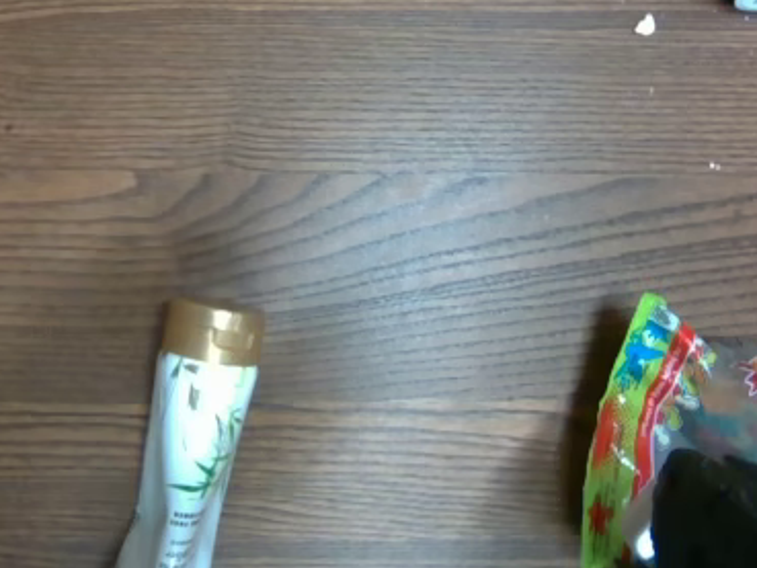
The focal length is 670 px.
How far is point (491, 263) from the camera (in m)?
0.355
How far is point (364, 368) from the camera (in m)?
0.350
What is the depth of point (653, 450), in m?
0.306
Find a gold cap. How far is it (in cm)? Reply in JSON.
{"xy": [214, 329], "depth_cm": 30.4}
